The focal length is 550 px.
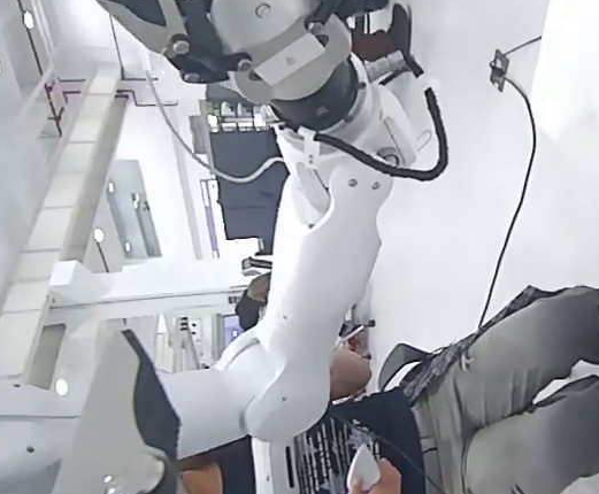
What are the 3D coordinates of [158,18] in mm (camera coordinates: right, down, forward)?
(-66, -107, 295)

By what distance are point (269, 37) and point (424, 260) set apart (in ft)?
8.646

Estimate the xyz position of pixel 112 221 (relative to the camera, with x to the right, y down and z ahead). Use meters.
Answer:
(-1.857, -0.209, 6.117)

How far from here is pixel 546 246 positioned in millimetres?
1642

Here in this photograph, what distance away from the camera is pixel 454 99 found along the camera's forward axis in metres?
2.378

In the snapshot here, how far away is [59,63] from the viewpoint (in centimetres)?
659.5

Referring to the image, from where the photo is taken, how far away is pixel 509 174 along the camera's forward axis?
1.883m

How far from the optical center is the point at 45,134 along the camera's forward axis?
648.7cm

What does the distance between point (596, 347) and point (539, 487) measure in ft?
0.840

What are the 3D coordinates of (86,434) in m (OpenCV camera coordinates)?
(-0.036, 0.033, 0.100)

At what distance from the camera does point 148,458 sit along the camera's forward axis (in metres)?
0.090

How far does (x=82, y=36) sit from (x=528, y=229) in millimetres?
5863

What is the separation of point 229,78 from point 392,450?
811 millimetres

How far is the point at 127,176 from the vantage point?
6.087m

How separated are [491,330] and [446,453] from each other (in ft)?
0.806

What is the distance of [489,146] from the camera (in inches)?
80.58

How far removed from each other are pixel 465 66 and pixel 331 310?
1988mm

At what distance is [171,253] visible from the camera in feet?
20.247
